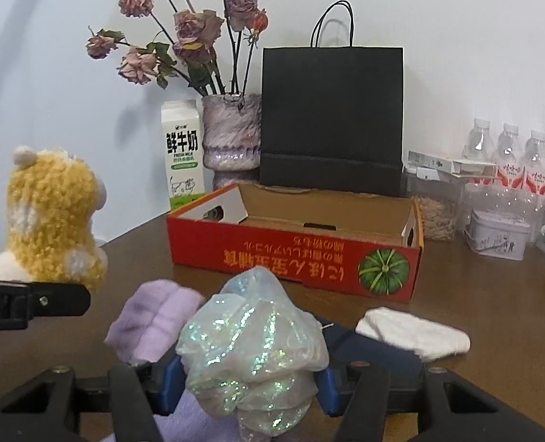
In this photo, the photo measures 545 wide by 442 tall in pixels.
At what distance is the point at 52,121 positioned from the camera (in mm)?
961

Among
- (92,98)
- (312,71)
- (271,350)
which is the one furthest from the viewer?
(92,98)

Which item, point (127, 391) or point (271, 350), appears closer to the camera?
point (127, 391)

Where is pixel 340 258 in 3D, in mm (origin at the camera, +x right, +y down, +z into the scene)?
(77, 42, 397)

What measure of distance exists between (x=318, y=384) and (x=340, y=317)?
26.9 cm

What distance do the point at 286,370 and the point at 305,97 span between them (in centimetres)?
56.2

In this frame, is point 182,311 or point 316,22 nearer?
point 182,311

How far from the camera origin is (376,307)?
38.0cm

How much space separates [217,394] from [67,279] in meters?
0.127

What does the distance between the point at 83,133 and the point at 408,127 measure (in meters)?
0.874

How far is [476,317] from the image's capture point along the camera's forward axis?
1.155ft

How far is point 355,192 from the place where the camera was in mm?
603

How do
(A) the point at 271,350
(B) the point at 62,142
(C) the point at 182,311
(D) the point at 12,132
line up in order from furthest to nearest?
(D) the point at 12,132 → (B) the point at 62,142 → (C) the point at 182,311 → (A) the point at 271,350

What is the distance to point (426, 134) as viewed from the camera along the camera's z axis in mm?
638

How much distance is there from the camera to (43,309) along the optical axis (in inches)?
5.19

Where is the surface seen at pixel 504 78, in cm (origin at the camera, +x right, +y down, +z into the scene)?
(45.0, -29.1, 54.2)

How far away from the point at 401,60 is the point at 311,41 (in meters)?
0.221

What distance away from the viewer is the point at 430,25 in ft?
1.858

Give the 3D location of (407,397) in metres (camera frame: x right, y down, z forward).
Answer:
(0.037, 0.046, 0.083)

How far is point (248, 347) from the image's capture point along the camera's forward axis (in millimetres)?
101

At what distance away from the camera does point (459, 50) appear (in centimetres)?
56.2

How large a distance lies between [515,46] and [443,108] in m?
0.217

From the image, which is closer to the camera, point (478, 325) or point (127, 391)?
point (127, 391)
